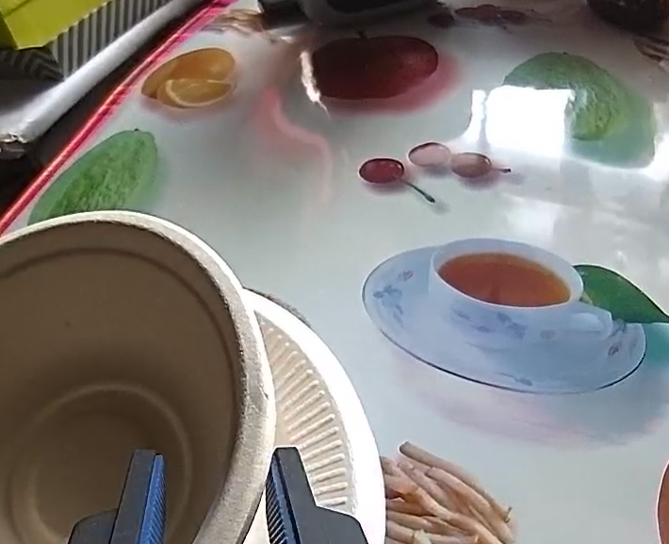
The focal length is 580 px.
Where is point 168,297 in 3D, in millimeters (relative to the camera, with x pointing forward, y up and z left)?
(153, -7, 45)

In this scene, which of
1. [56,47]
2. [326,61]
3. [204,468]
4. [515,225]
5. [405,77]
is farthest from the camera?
[56,47]

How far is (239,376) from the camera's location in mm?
117

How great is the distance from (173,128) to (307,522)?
28.1cm

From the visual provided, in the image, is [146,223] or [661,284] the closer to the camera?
[146,223]

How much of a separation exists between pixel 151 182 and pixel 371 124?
121 millimetres

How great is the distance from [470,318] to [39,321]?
0.495 feet

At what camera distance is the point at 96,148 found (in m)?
0.326

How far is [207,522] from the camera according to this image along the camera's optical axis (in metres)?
0.097

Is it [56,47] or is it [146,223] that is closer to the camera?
[146,223]

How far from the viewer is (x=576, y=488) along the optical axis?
16.4 centimetres

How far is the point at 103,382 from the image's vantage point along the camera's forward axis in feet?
0.554

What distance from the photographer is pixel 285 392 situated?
0.180m

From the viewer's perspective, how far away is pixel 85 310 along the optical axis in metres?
0.165

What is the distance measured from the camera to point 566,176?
0.254m

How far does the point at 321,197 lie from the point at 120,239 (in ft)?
0.417

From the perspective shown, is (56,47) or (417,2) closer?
(417,2)

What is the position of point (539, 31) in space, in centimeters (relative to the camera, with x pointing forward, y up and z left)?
(34.7, 15.8, -14.2)

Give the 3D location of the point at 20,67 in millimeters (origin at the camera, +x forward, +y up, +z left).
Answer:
(438, 189, 268)

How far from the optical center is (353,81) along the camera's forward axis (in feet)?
1.083

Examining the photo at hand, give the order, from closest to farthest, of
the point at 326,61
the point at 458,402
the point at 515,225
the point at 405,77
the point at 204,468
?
the point at 204,468 < the point at 458,402 < the point at 515,225 < the point at 405,77 < the point at 326,61

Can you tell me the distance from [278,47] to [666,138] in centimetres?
25.2

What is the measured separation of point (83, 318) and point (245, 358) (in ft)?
0.249
